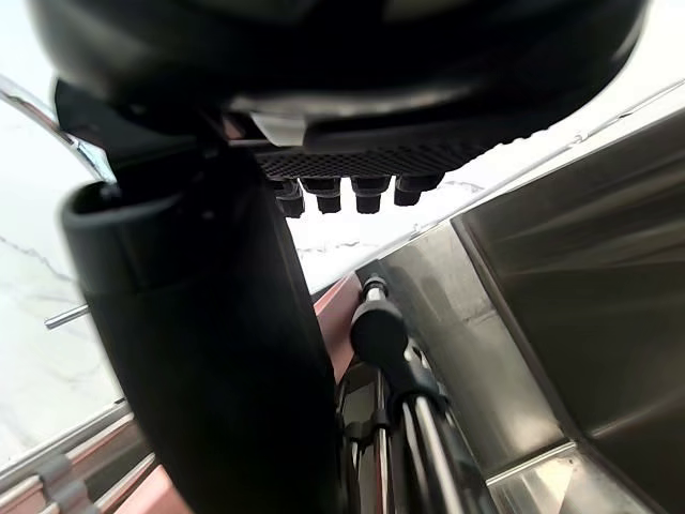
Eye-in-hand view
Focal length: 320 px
Input: How long would a straight line from the rack bars near 396,364 to the spot at pixel 27,333 be? If it isn't there, say none.
Output: approx. 56.4 centimeters
Input: What depth does the camera see the spot at pixel 446,467 at?
Output: approx. 6.7 centimeters
Input: Find the distance between the spot at pixel 391,164 and the camera.
Output: approx. 8.6 centimeters
